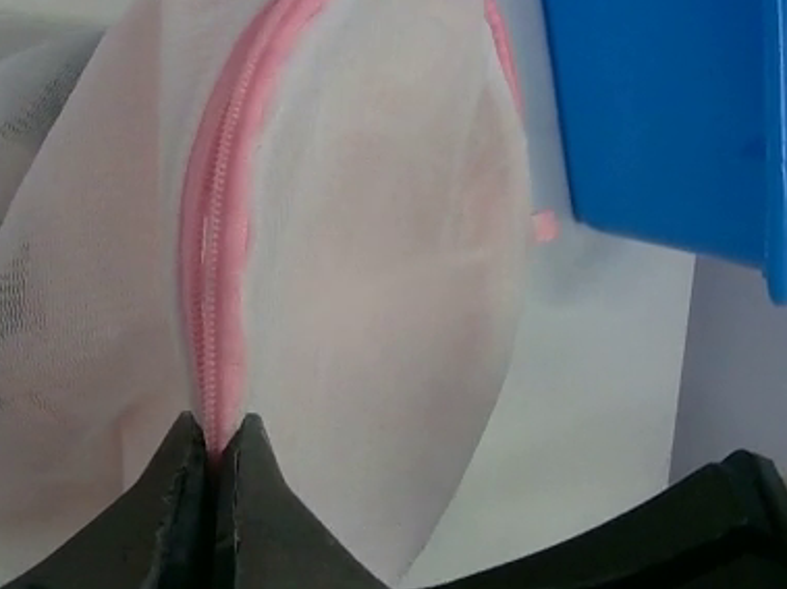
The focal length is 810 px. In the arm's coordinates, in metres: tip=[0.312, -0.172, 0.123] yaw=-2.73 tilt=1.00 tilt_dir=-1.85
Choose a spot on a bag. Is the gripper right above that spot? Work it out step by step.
Bag: at (127, 299)
Where the gripper would land: (168, 400)
Offset right in the picture ≈ -0.006 m
Offset up in the picture ≈ 0.020 m
Picture right, in the arm's axes = (cos(yaw), sin(yaw)) = (cos(-2.73), sin(-2.73)) = (-0.916, -0.400)
Picture up, in the arm's axes = (-sin(yaw), cos(yaw)) = (0.400, -0.916)
Move = offset right × picture right + offset up × picture up = -0.006 × (-0.916, -0.400) + 0.020 × (0.400, -0.916) = (0.013, -0.016) m
Goal = tip + move = (0.312, -0.172) + (0.013, -0.016) = (0.325, -0.188) m
Distance to move = √(0.013² + (-0.016)²) = 0.021 m
Lined up (within 0.02 m)? 0.021 ≥ 0.02, so no
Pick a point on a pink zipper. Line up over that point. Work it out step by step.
Pink zipper: at (214, 198)
Where the gripper would land: (168, 400)
Offset right in the picture ≈ -0.014 m, after correcting for the viewing angle (in raw pixels, the point is right of the landing spot)
Offset up in the picture ≈ 0.041 m
Picture right, in the arm's axes = (cos(yaw), sin(yaw)) = (cos(-2.73), sin(-2.73)) = (-0.916, -0.400)
Picture up, in the arm's axes = (-sin(yaw), cos(yaw)) = (0.400, -0.916)
Move = offset right × picture right + offset up × picture up = -0.014 × (-0.916, -0.400) + 0.041 × (0.400, -0.916) = (0.029, -0.032) m
Goal = tip + move = (0.312, -0.172) + (0.029, -0.032) = (0.341, -0.204) m
Distance to move = √(0.029² + (-0.032)²) = 0.043 m
Lined up already (within 0.02 m)? 0.043 ≥ 0.02, so no
